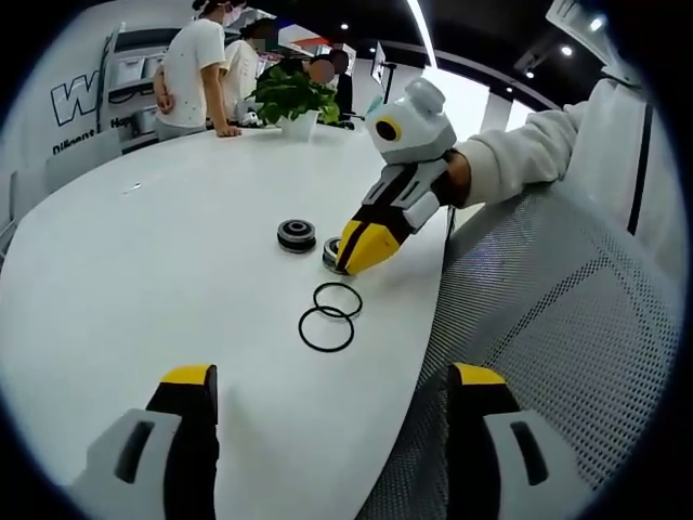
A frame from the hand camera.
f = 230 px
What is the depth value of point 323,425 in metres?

Around 0.117 m

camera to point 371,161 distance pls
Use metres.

Around 0.659 m

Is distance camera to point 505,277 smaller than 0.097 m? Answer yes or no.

No

